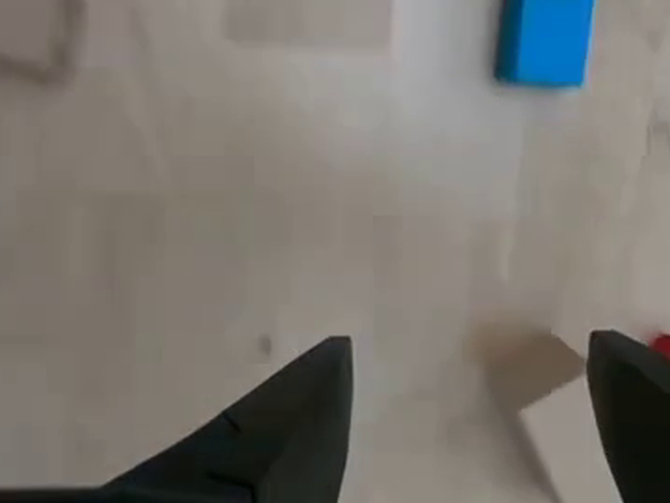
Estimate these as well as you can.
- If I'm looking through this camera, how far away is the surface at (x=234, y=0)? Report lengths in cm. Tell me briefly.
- The camera is 17.5 centimetres from the surface at (x=234, y=0).
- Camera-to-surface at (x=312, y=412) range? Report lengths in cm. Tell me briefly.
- About 7.9 centimetres from the camera.
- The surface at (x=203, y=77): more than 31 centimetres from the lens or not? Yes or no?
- No
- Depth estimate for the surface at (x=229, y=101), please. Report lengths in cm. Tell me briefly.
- Its depth is about 18.0 centimetres.
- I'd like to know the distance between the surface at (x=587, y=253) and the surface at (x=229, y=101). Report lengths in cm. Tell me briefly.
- My estimate is 13.1 centimetres.
